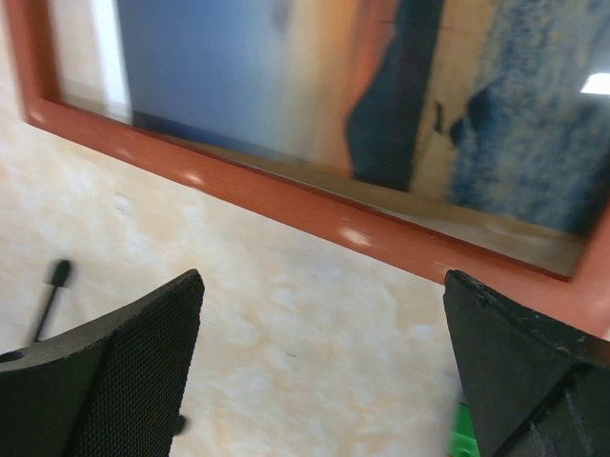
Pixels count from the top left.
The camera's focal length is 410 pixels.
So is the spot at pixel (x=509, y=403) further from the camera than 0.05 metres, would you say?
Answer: Yep.
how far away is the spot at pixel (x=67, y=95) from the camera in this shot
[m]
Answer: 0.270 metres.
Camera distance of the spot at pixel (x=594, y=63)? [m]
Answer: 0.135 metres.
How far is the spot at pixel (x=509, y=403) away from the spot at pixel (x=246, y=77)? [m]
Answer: 0.177 metres.
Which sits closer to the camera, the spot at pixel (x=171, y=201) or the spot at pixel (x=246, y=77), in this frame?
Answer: The spot at pixel (x=246, y=77).
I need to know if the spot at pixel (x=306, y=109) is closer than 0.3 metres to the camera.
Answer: Yep.
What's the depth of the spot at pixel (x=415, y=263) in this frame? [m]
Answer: 0.184 metres.
